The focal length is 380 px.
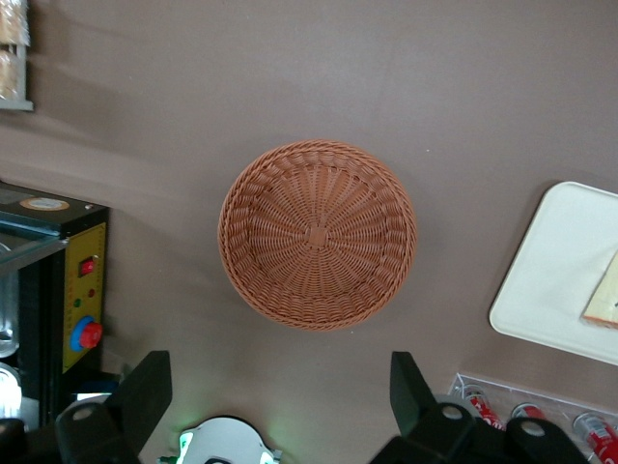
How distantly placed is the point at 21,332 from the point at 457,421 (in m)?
0.637

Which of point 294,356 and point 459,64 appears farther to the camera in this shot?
point 294,356

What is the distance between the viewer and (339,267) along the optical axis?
0.608 meters

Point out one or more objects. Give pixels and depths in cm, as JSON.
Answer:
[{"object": "basket", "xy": [318, 235], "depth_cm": 59.5}]

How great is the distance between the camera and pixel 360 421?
2.331 feet

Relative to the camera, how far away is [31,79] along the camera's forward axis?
0.564m

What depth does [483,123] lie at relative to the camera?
1.787 ft

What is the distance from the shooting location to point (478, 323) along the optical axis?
25.09 inches

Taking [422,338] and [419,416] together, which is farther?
[422,338]

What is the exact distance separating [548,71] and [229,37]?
45.3 cm

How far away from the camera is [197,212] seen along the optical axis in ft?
1.997

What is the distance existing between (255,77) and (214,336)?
0.442 metres

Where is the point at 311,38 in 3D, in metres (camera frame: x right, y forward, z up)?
(0.000, 0.526, 0.280)

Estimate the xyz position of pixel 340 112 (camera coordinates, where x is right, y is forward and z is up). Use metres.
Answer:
(0.042, 0.552, 0.183)

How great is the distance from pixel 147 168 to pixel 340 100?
320 millimetres

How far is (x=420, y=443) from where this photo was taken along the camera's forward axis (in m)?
0.089

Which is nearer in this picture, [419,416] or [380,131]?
[419,416]

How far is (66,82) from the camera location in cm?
56.2
